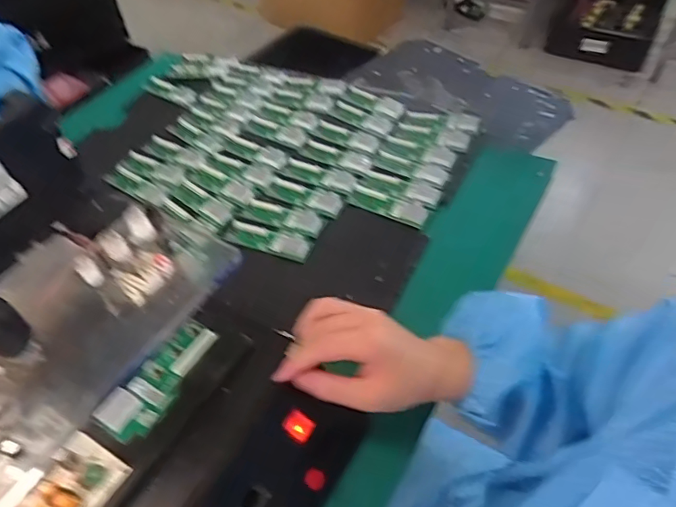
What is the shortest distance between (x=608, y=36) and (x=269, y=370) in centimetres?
249.1

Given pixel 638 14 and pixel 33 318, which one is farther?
pixel 638 14

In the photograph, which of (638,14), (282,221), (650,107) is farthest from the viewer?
(638,14)

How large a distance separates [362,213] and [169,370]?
304 mm

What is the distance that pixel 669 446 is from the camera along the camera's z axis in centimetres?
25.6

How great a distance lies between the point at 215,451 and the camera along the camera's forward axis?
14.58 inches

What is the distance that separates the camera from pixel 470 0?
93.63 inches

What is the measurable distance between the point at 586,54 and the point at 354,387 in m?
2.369

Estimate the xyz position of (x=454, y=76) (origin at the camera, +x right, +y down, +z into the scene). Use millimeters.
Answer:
(248, -378, 1097)

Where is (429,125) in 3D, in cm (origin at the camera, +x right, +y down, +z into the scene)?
(12.6, -17.6, 70.7)

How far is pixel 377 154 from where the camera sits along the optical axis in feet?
2.223

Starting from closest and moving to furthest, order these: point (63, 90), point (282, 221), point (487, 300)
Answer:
point (487, 300) → point (282, 221) → point (63, 90)

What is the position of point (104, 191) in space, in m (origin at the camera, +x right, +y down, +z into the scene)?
(-0.302, -0.080, 0.672)

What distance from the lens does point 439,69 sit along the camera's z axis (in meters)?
1.109

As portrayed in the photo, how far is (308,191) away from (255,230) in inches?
3.35

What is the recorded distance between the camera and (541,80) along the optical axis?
6.556 feet

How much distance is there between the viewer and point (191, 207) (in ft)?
2.090

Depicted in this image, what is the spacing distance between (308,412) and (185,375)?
0.324ft

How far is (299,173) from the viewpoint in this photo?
668 mm

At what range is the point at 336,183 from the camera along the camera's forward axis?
64.6 cm

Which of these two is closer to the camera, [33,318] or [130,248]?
[130,248]

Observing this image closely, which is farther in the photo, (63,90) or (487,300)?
(63,90)

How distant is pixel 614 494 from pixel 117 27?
2.063 metres
